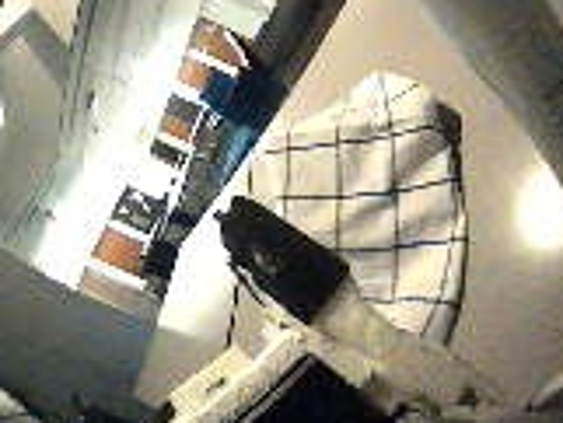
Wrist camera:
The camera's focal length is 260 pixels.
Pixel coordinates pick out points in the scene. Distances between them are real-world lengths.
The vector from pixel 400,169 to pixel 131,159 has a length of 20 feet.
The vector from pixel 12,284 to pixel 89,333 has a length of 2 feet.
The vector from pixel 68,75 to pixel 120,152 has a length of 9 feet.
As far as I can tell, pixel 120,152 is 16 feet from the camera.
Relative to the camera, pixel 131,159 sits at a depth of 17 feet.
